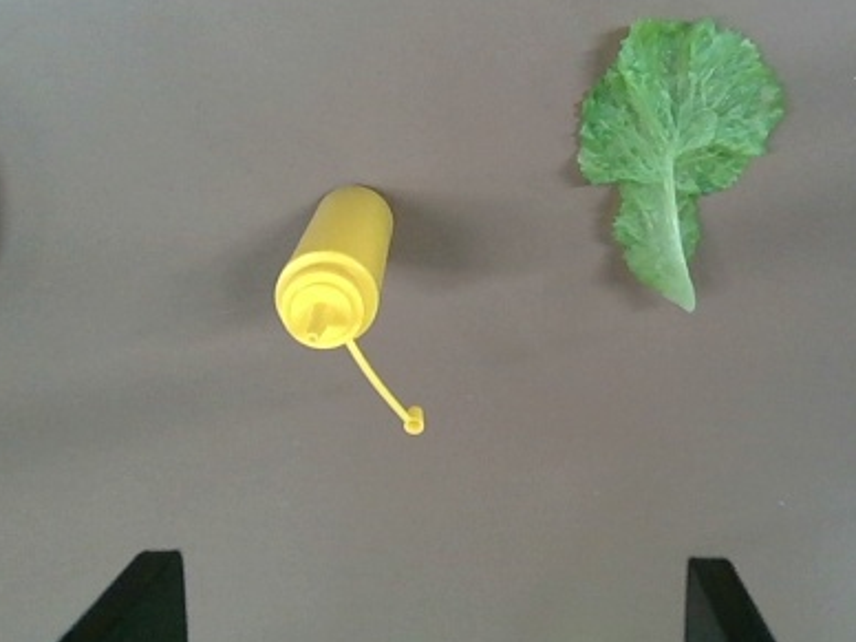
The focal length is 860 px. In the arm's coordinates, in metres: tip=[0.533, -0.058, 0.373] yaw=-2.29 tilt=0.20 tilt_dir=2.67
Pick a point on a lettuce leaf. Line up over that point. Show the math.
Lettuce leaf: at (687, 107)
Where the gripper would land: (442, 175)
Gap right in the image ≈ 0.144 m
Gap up in the image ≈ 0.041 m
Image right, in the arm's axes = (cos(yaw), sin(yaw)) = (cos(-2.29), sin(-2.29)) = (-0.659, -0.752)
Image up, in the arm's axes = (-sin(yaw), cos(yaw)) = (0.752, -0.659)
Move = gap right × image right + gap up × image up = 0.144 × (-0.659, -0.752) + 0.041 × (0.752, -0.659) = (-0.064, -0.135) m
New position = tip + move = (0.533, -0.058) + (-0.064, -0.135) = (0.469, -0.193) m
Length of the move = √((-0.064)² + (-0.135)²) = 0.149 m
Lined up to begin with (within 0.02 m)? 0.149 ≥ 0.02, so no
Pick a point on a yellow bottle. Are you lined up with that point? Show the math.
Yellow bottle: at (329, 283)
Where the gripper would land: (442, 175)
Gap right in the image ≈ -0.051 m
Gap up in the image ≈ -0.018 m
Image right, in the arm's axes = (cos(yaw), sin(yaw)) = (cos(-2.29), sin(-2.29)) = (-0.659, -0.752)
Image up, in the arm's axes = (-sin(yaw), cos(yaw)) = (0.752, -0.659)
Move = gap right × image right + gap up × image up = -0.051 × (-0.659, -0.752) + (-0.018) × (0.752, -0.659) = (0.020, 0.050) m
New position = tip + move = (0.533, -0.058) + (0.020, 0.050) = (0.553, -0.008) m
Length of the move = √(0.020² + 0.050²) = 0.054 m
Lined up (within 0.02 m)? 0.054 ≥ 0.02, so no
